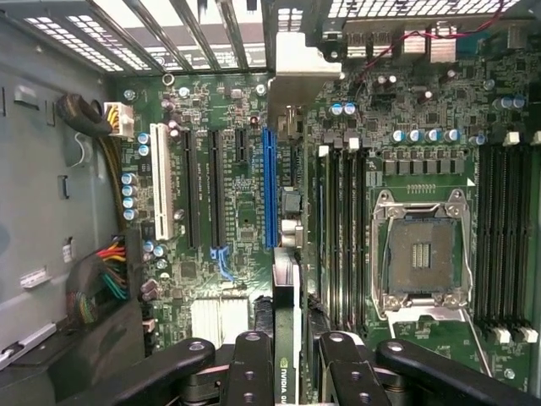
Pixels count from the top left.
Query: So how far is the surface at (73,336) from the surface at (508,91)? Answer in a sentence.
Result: The actual distance between the surface at (73,336) and the surface at (508,91) is close to 335 mm.
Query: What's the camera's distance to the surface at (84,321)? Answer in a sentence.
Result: From the viewpoint of this photo, the surface at (84,321) is 196 mm away.
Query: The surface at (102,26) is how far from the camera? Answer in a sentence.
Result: Looking through the camera, the surface at (102,26) is about 169 mm away.
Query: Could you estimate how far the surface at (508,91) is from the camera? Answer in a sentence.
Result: Judging by eye, the surface at (508,91) is 248 mm from the camera.
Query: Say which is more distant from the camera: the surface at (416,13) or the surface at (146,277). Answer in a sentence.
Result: Of the surface at (416,13) and the surface at (146,277), the more remote from the camera is the surface at (146,277).
